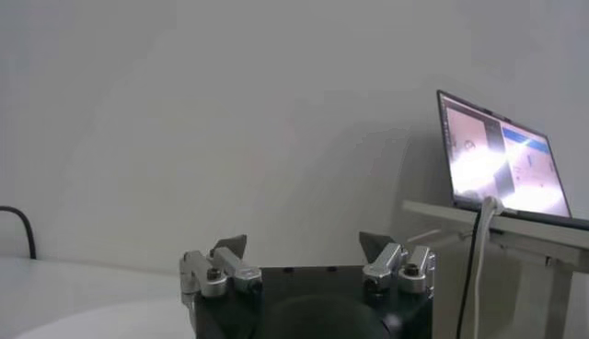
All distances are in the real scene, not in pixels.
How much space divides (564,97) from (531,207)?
1.548 feet

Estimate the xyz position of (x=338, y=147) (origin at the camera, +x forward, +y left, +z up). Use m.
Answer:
(0.638, -0.087, 0.057)

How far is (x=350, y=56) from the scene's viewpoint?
2.095ft

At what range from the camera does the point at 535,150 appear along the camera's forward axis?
721 millimetres

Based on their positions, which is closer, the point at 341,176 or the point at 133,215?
the point at 133,215

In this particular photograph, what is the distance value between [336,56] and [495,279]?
0.51 meters

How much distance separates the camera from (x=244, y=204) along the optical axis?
582mm

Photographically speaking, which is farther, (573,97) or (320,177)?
(573,97)

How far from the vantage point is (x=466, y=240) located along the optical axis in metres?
0.52

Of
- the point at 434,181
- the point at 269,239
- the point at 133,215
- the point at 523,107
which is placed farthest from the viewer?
the point at 523,107

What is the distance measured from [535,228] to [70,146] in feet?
2.23

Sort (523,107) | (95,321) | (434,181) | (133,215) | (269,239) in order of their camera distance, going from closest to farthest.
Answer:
(95,321)
(133,215)
(269,239)
(434,181)
(523,107)

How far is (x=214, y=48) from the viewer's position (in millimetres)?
553

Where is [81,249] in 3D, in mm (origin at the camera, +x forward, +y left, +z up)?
(504, 361, -124)

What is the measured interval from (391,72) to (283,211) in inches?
15.30

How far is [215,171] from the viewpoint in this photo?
563mm

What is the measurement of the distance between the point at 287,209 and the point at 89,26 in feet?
1.53

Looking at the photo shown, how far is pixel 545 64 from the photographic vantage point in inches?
33.14

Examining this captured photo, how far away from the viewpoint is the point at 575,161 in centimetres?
91.0

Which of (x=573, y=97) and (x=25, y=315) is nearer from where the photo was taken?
(x=25, y=315)

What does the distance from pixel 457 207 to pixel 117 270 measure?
611 millimetres

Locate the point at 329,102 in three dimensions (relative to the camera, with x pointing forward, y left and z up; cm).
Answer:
(62.8, -6.7, 14.9)

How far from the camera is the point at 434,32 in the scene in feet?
2.32
